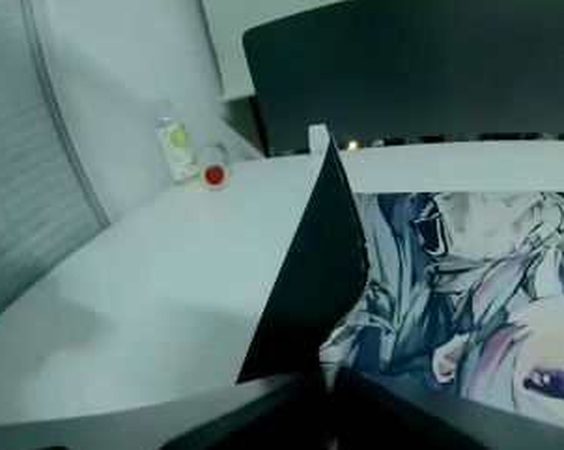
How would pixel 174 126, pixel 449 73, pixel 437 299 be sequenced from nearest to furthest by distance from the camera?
pixel 437 299 → pixel 449 73 → pixel 174 126

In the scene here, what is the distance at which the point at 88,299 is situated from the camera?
295mm

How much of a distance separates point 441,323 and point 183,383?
0.538 ft

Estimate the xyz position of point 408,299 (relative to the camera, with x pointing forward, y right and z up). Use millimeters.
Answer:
(171, 82, -50)

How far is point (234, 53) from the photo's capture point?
667 millimetres

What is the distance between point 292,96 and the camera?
49.0cm

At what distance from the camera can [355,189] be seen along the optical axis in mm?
345

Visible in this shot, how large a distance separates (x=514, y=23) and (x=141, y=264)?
23.65 inches

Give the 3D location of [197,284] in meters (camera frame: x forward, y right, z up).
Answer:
(0.260, -0.079, -0.055)

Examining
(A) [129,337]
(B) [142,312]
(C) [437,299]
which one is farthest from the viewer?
(B) [142,312]

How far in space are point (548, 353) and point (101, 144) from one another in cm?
66.8

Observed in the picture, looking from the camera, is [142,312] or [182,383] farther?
[142,312]

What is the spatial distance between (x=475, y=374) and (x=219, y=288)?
202 millimetres

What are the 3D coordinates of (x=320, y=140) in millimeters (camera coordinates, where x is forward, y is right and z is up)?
(504, 67, 155)

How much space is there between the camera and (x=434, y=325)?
0.146m

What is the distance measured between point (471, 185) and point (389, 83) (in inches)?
9.09

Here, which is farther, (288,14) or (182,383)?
(288,14)

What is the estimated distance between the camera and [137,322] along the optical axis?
9.25 inches

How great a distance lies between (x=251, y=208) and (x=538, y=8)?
50.6cm

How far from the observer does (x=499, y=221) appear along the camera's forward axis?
208mm

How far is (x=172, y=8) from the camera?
1.982 feet

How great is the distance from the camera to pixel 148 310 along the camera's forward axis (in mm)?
245

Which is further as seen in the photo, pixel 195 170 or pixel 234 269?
pixel 195 170
